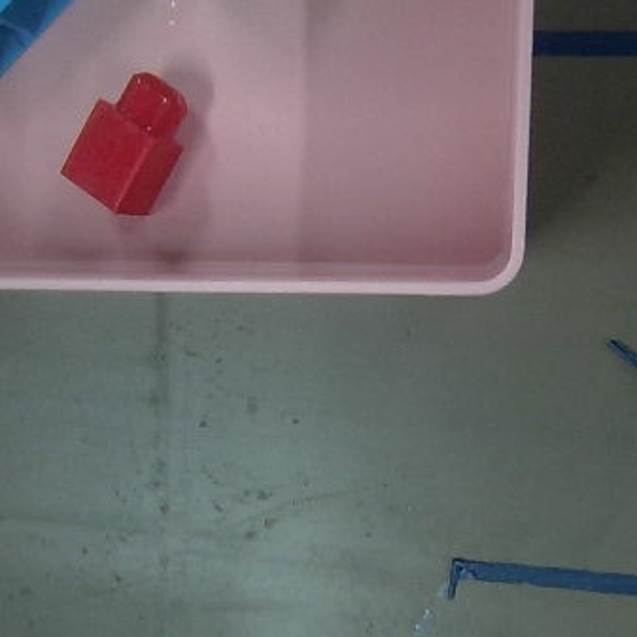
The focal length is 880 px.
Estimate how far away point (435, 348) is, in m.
0.404
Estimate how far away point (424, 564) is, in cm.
42.4
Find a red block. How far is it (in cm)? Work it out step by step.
Location: (121, 159)
Endpoints: (100, 200), (163, 81)
Apparent span = sqrt((163 - 100)^2 + (200 - 81)^2) = 135 px
True span ≈ 5.8 cm
Distance from the camera = focal length * true span / apparent span = 880 * 5.8 / 135 = 37.8 cm
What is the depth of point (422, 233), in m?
0.394
